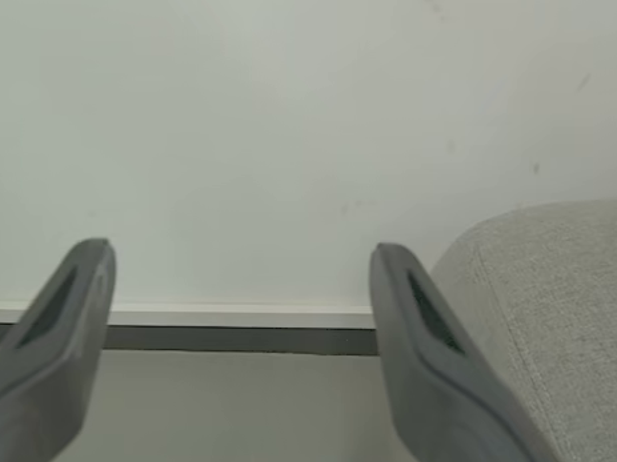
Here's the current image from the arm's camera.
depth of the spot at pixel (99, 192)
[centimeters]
71.1
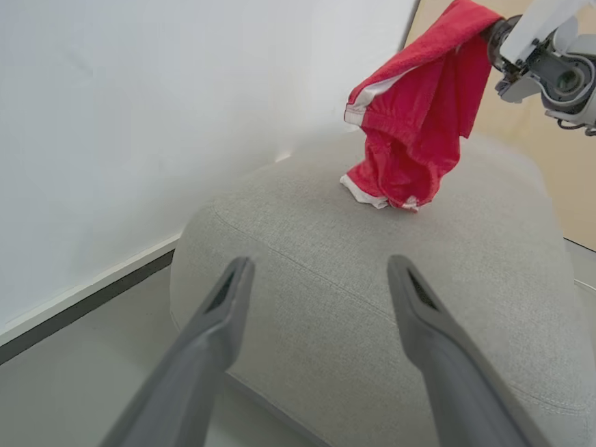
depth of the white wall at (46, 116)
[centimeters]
43.9
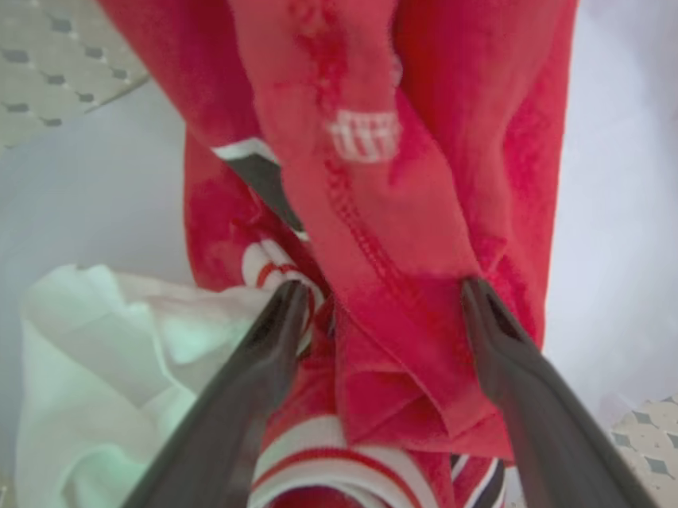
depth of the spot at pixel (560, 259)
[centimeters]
14.3
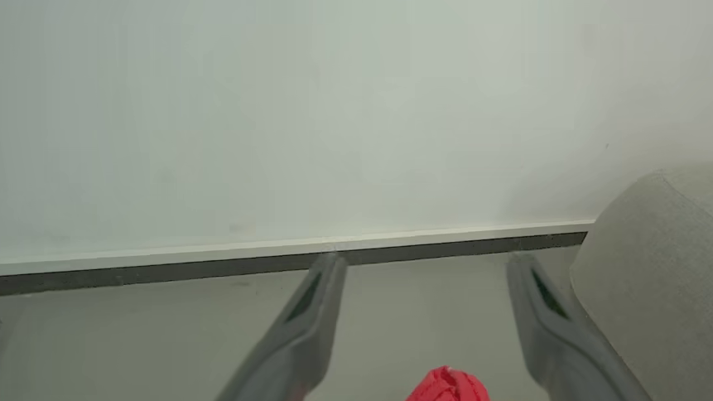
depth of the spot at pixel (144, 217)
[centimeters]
66.3
